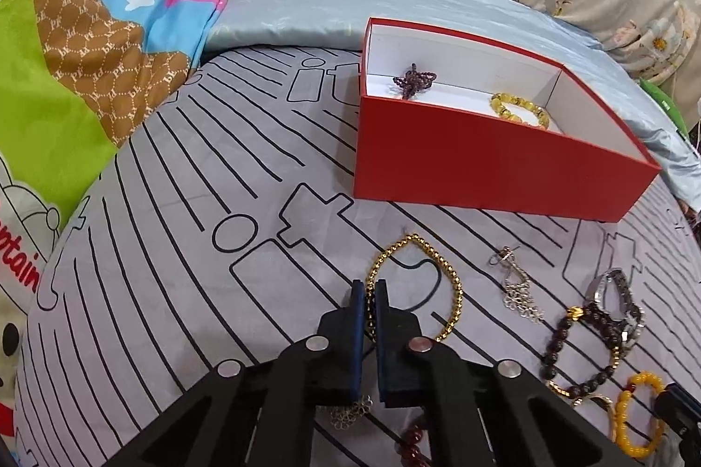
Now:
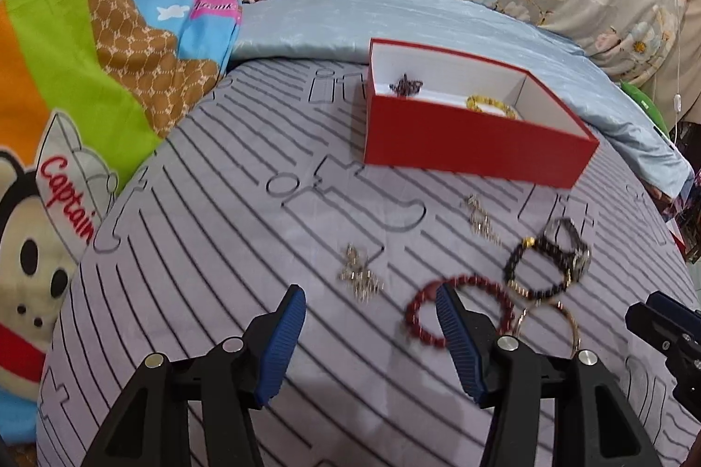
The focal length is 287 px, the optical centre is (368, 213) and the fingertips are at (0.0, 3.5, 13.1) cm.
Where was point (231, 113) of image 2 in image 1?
[188, 120]
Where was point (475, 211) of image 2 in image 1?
[510, 272]
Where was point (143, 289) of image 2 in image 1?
[77, 366]
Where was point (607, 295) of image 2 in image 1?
[655, 371]
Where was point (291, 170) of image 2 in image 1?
[248, 208]
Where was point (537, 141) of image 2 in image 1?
[584, 163]
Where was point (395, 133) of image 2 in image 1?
[395, 151]
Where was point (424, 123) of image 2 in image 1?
[434, 136]
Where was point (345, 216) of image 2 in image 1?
[318, 291]
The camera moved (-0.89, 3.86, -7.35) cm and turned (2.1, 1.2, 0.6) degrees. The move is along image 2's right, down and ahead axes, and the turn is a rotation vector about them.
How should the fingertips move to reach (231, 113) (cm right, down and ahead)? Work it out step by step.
Match in image 1: (188, 120)
Lens distortion: too large to triangulate
Depth by eye ~ 27.5 cm
Right of the camera ~ -15.0 cm
Down from the camera ~ -10.9 cm
From the fingertips = (right, down, depth) - fingertips = (-15.0, -10.9, 27.5) - (0.0, 3.5, 13.1) = (-15.0, -14.4, 14.4) cm
Is that point where the fingertips would close? no
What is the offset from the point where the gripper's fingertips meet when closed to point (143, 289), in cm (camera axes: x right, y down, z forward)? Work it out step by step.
Match in image 1: (77, 366)
Lens distortion: too large to triangulate
Depth by eye ~ 14.1 cm
Right of the camera ~ -14.8 cm
Down from the camera ~ 5.0 cm
From the fingertips = (right, down, depth) - fingertips = (-14.8, 5.0, 14.1) - (0.0, 3.5, 13.1) = (-14.8, 1.5, 1.0) cm
Is that point where the fingertips would close? no
